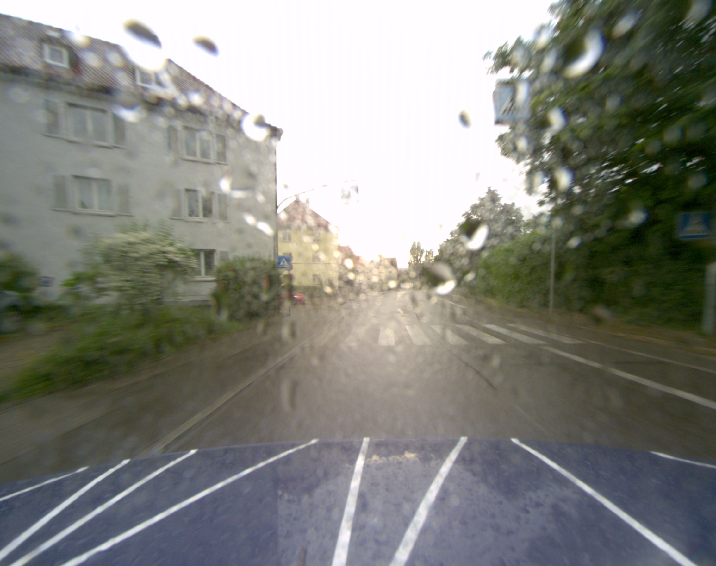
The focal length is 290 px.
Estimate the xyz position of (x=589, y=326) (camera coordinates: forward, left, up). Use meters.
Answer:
(9.56, -7.94, -1.51)

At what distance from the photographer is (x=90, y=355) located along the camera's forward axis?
4508 mm

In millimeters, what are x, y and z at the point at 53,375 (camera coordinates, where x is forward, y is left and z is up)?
(4066, 4185, -1283)

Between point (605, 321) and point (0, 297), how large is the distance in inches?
667

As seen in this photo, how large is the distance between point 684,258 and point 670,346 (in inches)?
100

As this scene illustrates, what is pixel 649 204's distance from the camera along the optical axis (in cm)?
648

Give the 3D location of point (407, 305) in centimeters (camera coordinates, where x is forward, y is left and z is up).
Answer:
(2330, -403, -186)

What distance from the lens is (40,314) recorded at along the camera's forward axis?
8.05 meters

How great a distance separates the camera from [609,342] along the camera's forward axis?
303 inches

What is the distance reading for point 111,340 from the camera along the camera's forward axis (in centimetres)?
560

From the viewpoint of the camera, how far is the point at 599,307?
10211 mm

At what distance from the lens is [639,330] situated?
8.06m

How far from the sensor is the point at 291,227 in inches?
1486

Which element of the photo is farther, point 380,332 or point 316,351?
point 380,332

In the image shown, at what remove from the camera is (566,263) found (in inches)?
463

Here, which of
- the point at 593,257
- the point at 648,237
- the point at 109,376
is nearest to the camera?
the point at 109,376

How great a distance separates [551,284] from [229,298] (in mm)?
13784

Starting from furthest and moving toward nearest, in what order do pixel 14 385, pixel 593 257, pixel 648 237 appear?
1. pixel 593 257
2. pixel 648 237
3. pixel 14 385

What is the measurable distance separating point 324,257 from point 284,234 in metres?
6.01

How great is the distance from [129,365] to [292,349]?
3.52m

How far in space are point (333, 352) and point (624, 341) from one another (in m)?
7.97

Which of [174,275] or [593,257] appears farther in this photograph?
[593,257]

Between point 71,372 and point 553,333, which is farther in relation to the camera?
point 553,333
